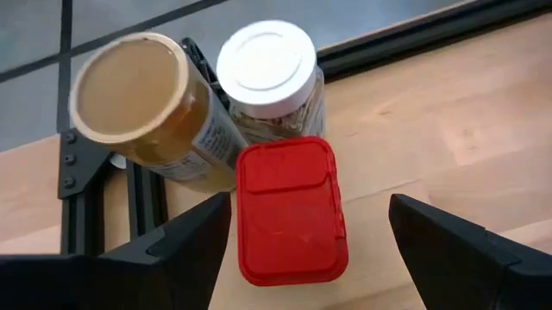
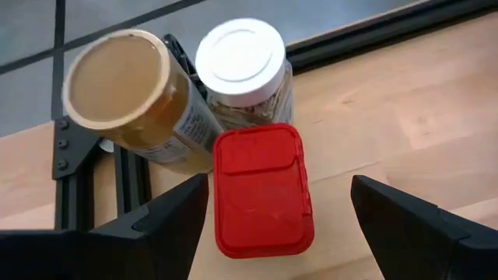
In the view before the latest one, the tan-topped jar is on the left.
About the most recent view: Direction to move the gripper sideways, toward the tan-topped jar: left.
